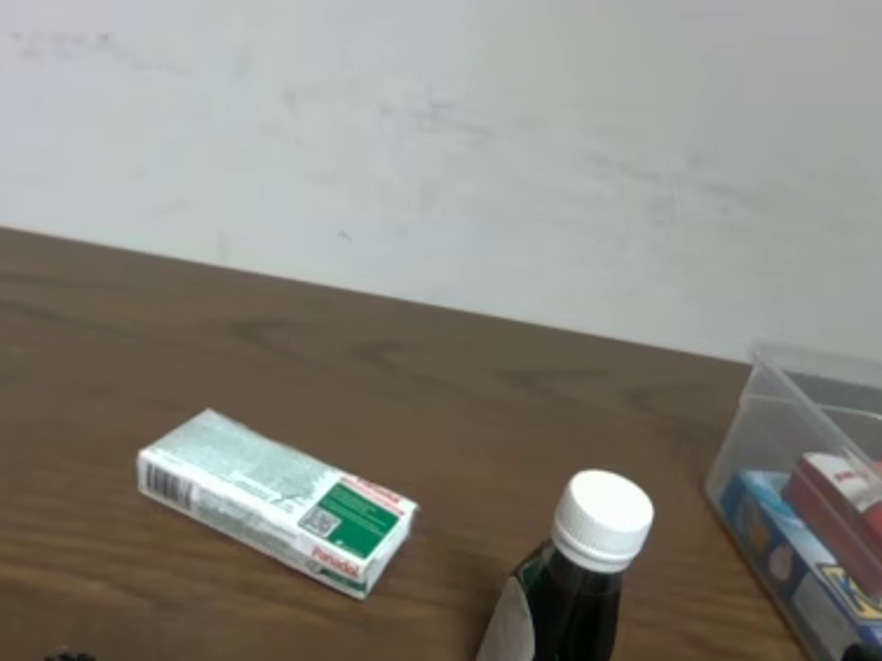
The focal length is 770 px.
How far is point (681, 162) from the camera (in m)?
0.577
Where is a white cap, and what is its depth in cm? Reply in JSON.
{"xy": [604, 514], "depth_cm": 24.3}
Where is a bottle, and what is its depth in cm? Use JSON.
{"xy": [552, 629], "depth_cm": 25.9}
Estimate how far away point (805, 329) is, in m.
0.674
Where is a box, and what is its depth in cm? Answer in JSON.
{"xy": [308, 512], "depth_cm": 33.4}
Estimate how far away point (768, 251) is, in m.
0.627
